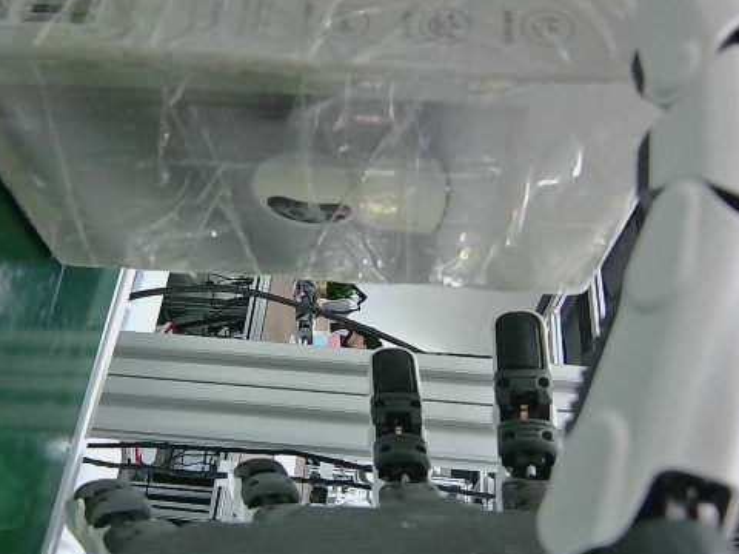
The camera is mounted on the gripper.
Work out how far the spot at pixel (59, 376) is from the camera's viewpoint.

23.4 centimeters

Who is nearer to the camera, the spot at pixel (253, 188) or the spot at pixel (322, 391)?

the spot at pixel (253, 188)

What depth does the camera see the spot at pixel (428, 159) at?

17.7 centimeters

how far away is the spot at pixel (202, 250) from the camera in this shot

21.4 centimeters

Which is further into the scene, the spot at pixel (116, 427) or the spot at pixel (302, 190)?

the spot at pixel (116, 427)

Give an estimate of the distance between the spot at pixel (428, 159) and the spot at pixel (202, 250).

7.8 centimeters

